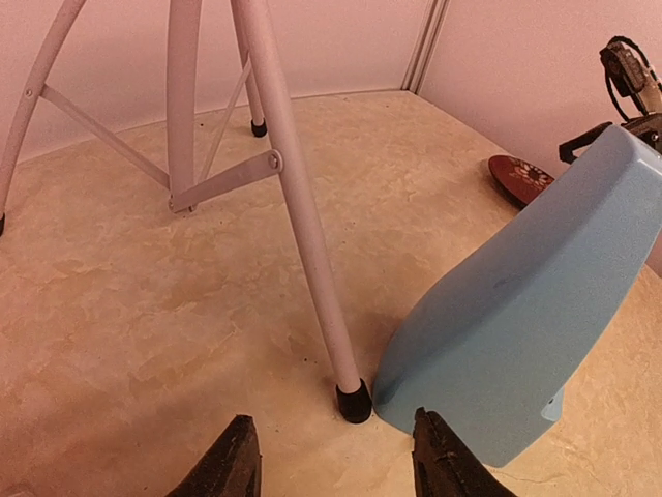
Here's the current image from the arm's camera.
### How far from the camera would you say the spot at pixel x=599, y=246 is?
11.2 cm

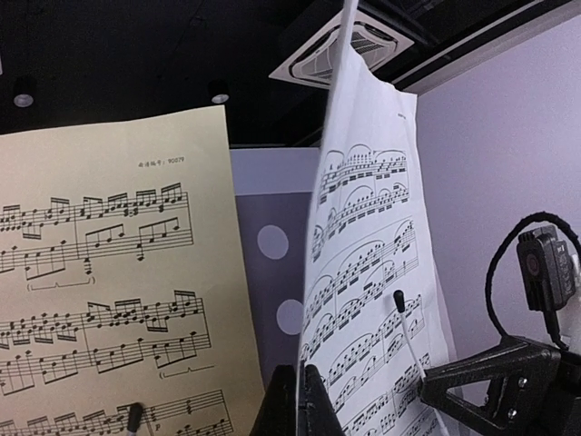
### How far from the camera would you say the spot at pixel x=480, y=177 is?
57.8 cm

